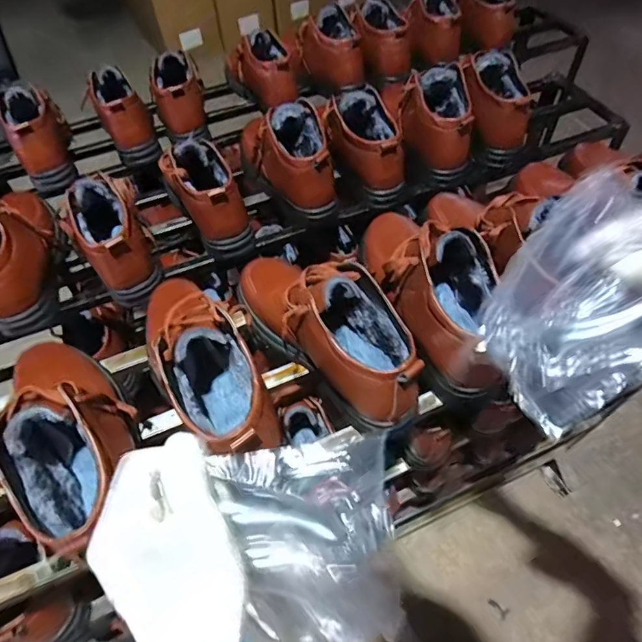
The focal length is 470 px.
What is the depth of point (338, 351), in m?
0.48
